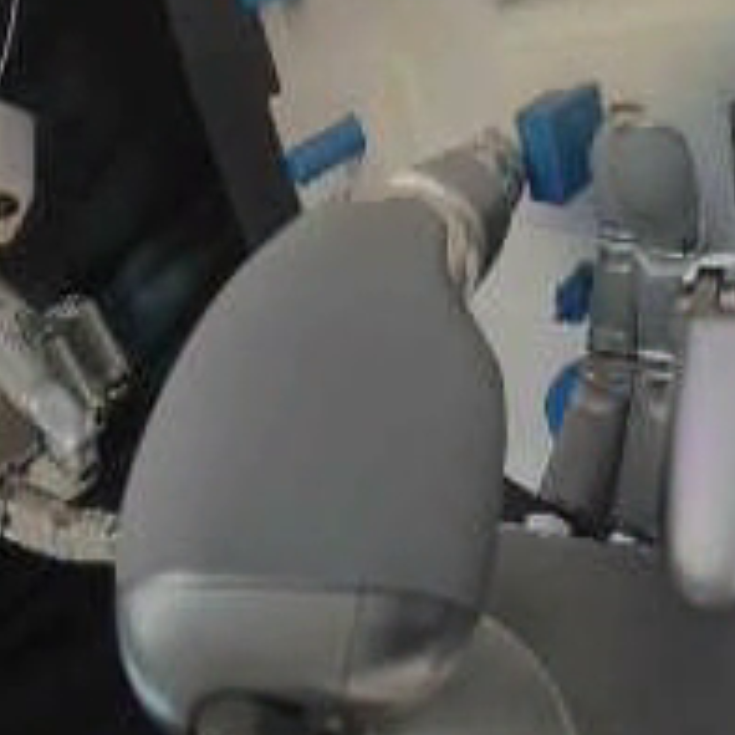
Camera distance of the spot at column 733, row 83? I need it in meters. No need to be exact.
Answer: About 0.09 m.
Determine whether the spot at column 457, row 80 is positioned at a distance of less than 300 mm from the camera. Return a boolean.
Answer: True
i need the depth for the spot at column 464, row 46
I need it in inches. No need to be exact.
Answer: About 6 in.
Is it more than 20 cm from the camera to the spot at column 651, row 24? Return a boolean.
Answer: False
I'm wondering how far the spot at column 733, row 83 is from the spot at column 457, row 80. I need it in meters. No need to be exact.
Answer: About 0.11 m.
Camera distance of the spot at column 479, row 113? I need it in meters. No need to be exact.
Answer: About 0.17 m.
